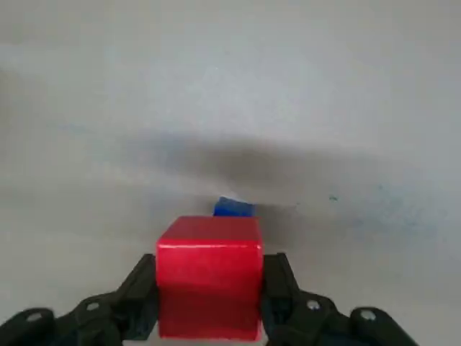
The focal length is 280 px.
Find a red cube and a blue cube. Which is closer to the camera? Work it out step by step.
Red cube: pixel (209, 277), depth ~ 11.9 cm
Blue cube: pixel (232, 207), depth ~ 23.1 cm
Depths: 11.9 < 23.1
Answer: red cube
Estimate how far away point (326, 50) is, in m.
0.224
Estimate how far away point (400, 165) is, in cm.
23.5
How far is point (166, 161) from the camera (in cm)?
24.4
